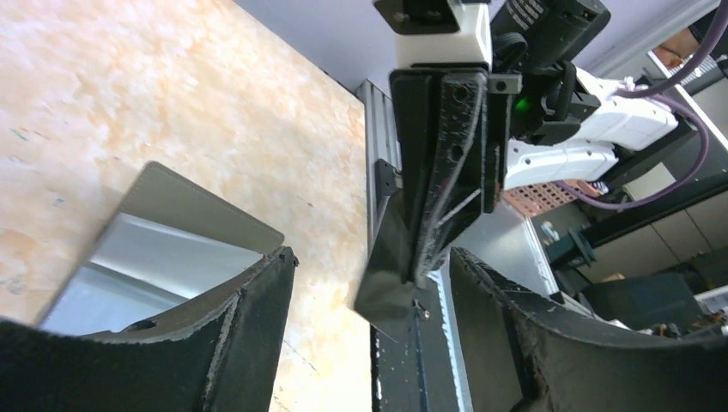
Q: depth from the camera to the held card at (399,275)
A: 21.4 centimetres.
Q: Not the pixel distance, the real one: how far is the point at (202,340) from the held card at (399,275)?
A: 15.4 centimetres.
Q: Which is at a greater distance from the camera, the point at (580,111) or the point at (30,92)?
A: The point at (580,111).
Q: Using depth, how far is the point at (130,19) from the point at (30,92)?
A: 14.2 centimetres.
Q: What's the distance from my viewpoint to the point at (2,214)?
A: 20.9 centimetres.
